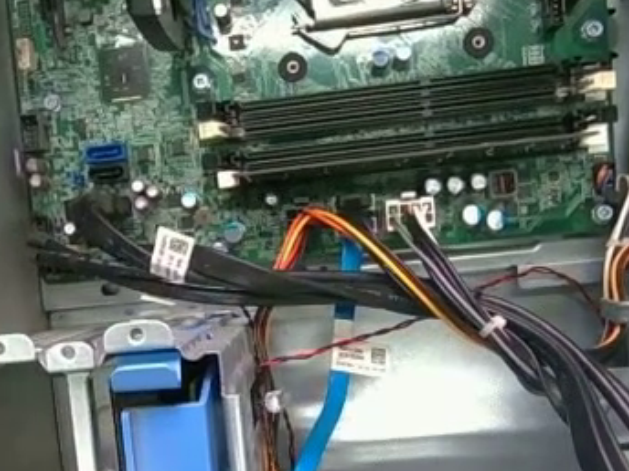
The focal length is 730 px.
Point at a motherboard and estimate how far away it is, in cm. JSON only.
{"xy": [244, 53], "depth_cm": 30.9}
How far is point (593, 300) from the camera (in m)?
0.31
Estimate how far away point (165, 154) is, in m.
0.32
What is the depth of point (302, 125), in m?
0.30
